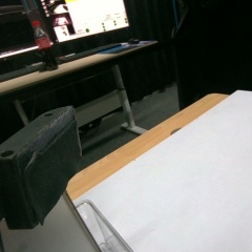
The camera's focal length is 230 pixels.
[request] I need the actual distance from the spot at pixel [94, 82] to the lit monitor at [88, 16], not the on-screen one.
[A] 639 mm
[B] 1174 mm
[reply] A
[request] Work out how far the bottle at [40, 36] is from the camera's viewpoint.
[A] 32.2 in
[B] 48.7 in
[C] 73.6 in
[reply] B
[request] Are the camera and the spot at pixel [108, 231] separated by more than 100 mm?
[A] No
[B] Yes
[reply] B
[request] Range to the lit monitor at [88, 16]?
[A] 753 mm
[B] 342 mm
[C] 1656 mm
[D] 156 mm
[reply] C
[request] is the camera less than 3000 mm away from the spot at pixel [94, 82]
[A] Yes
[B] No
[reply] A
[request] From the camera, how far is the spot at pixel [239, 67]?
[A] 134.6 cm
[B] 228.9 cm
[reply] A
